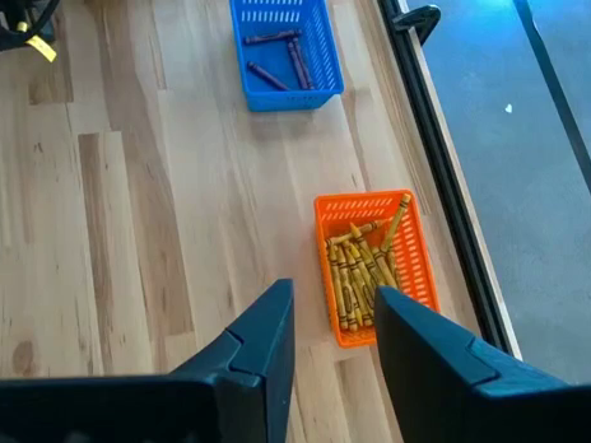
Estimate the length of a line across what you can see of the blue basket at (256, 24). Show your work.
True span: about 11.8 cm
Edge pixels: (239, 59), (333, 45)
Span in the image = sqrt((333 - 239)^2 + (59 - 45)^2) = 95 px
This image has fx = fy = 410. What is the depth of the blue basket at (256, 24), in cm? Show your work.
Distance = focal length * true span / span in the image = 410 * 11.8 / 95 = 50.9 cm
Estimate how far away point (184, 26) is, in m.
0.506
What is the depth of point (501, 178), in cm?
165.4
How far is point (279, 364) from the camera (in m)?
0.074
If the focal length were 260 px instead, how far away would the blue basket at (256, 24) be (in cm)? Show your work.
Distance = focal length * true span / span in the image = 260 * 11.8 / 95 = 32.3 cm
